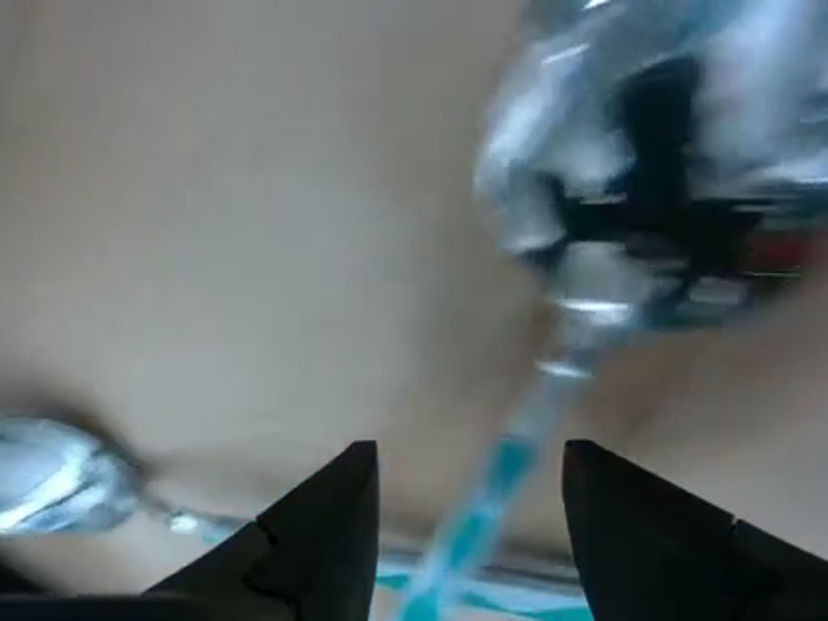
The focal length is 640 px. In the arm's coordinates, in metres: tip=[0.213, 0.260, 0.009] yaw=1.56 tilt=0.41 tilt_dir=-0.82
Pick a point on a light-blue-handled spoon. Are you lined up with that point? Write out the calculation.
Light-blue-handled spoon: pixel (490, 515)
Spot straight below the gripper: (490, 416)
Offset right in the image ≈ 0.003 m
Offset up in the image ≈ -0.017 m
Image right, in the arm's axes = (cos(yaw), sin(yaw)) = (cos(1.56), sin(1.56)) = (0.011, 1.000)
Image up, in the arm's axes = (-sin(yaw), cos(yaw)) = (-1.000, 0.011)
Move = offset right × image right + offset up × image up = 0.003 × (0.011, 1.000) + (-0.017) × (-1.000, 0.011) = (0.017, 0.003) m
New position = tip + move = (0.213, 0.260) + (0.017, 0.003) = (0.230, 0.263) m
Distance to move = √(0.017² + 0.003²) = 0.017 m
Lined up (within 0.02 m)? 0.017 < 0.02, so yes
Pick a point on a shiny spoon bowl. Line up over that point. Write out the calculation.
Shiny spoon bowl: pixel (0, 478)
Spot straight below the gripper: (490, 416)
Offset right in the image ≈ -0.112 m
Offset up in the image ≈ -0.030 m
Image right, in the arm's axes = (cos(yaw), sin(yaw)) = (cos(1.56), sin(1.56)) = (0.011, 1.000)
Image up, in the arm's axes = (-sin(yaw), cos(yaw)) = (-1.000, 0.011)
Move = offset right × image right + offset up × image up = -0.112 × (0.011, 1.000) + (-0.030) × (-1.000, 0.011) = (0.029, -0.112) m
New position = tip + move = (0.213, 0.260) + (0.029, -0.112) = (0.242, 0.148) m
Distance to move = √(0.029² + (-0.112)²) = 0.116 m
Lined up before moving (within 0.02 m)? 0.116 ≥ 0.02, so no
